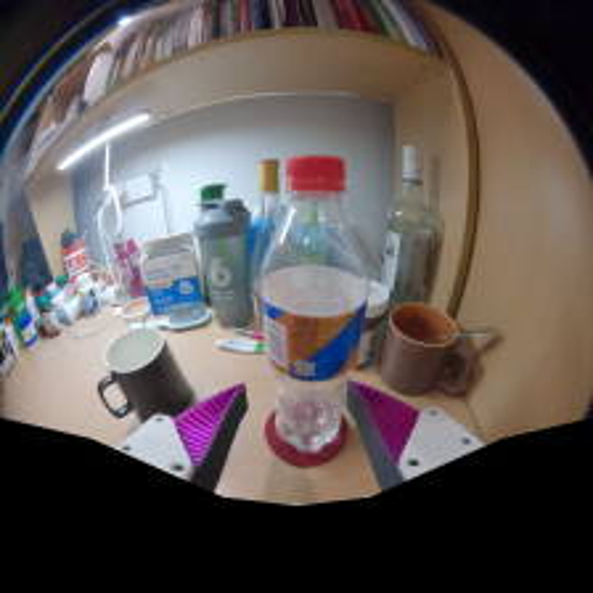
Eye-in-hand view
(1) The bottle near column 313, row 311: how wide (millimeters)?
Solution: 54 mm
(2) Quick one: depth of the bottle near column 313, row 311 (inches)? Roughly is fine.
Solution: 4 in
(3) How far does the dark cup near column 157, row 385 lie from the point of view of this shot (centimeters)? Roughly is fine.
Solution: 21 cm
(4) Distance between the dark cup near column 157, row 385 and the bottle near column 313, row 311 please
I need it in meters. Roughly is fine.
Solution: 0.21 m
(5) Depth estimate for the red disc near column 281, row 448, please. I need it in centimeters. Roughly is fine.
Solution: 21 cm
